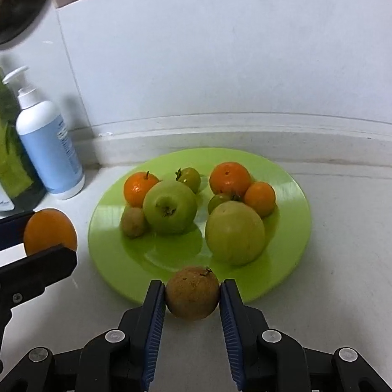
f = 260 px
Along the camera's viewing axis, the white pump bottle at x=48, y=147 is 10.8 in out.
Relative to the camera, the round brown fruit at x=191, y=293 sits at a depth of 4.2 in.
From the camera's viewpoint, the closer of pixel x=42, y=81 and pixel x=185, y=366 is pixel x=185, y=366.
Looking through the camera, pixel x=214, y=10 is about 9.3 in away.
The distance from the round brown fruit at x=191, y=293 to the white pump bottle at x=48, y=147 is 10.5 in.
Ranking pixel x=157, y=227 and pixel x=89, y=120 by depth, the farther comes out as pixel x=89, y=120.
